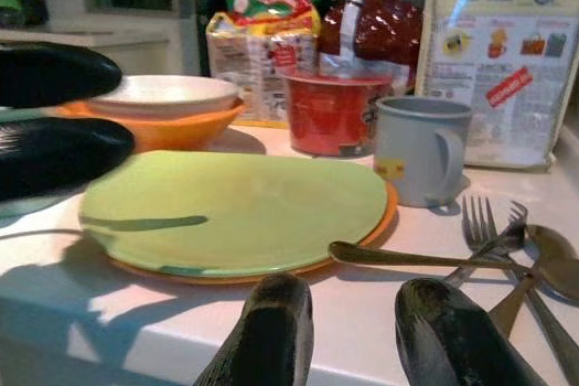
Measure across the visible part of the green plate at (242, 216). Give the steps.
Physical size: about 20.1 cm
Edge pixels: (81, 208), (377, 223)
Apparent size = sqrt((377 - 81)^2 + (223 - 208)^2) = 296 px
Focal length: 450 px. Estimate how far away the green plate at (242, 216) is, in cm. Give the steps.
Distance = focal length * physical size / apparent size = 450 * 20.1 / 296 = 30.6 cm
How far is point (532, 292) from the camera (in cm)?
25.9
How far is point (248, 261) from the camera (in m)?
0.26
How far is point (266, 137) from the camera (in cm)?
57.8
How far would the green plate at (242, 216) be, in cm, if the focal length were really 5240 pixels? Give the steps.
Distance = focal length * physical size / apparent size = 5240 * 20.1 / 296 = 355.8 cm
